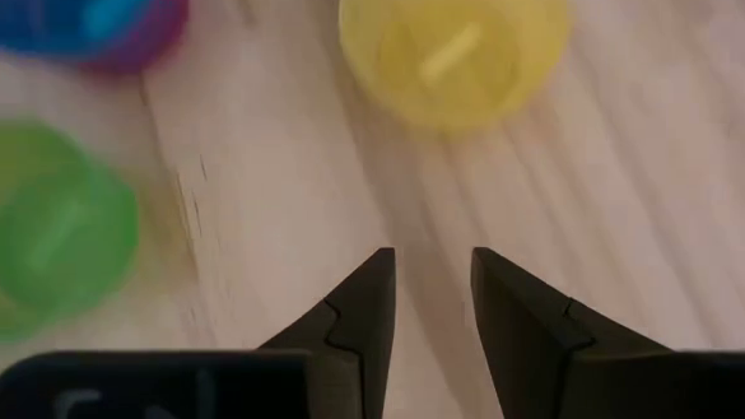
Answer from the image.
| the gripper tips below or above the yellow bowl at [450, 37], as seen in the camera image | below |
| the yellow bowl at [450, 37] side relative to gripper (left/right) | right |
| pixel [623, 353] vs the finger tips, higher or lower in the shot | lower |
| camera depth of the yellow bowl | 26.5 cm |
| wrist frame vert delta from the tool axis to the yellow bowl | up: 5.6 cm |
